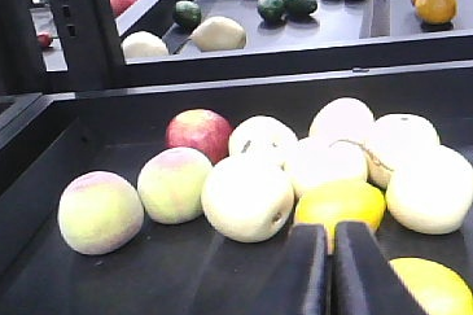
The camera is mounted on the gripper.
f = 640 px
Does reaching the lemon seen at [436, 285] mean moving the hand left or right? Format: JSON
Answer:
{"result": "right"}
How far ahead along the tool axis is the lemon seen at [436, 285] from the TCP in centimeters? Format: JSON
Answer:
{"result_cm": 26.8}
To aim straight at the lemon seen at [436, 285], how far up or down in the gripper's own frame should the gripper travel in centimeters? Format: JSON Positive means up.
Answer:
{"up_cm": -20.1}
